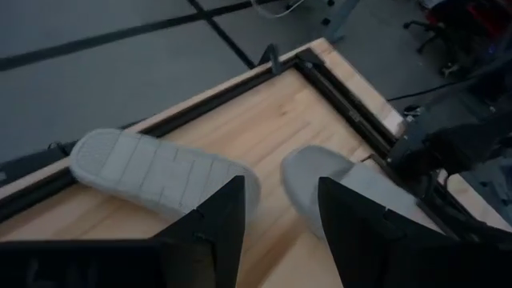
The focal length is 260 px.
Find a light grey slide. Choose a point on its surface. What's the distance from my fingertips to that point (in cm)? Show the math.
Where the fingertips would meet: pixel (281, 191), depth ≈ 11.0 cm
Light grey slide: pixel (161, 174), depth ≈ 33.5 cm
Forward = object depth - fingertip depth = 33.5 - 11.0 = 22.5 cm
Right of the fingertips ≈ -13.5 cm
Down from the fingertips ≈ 1.8 cm
Distance = sqrt(forward^2 + right^2 + down^2) = sqrt(22.5^2 + (-13.5)^2 + 1.8^2) = 26.3 cm
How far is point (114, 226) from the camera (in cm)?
34.3
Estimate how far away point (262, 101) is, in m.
0.551
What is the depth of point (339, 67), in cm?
69.9
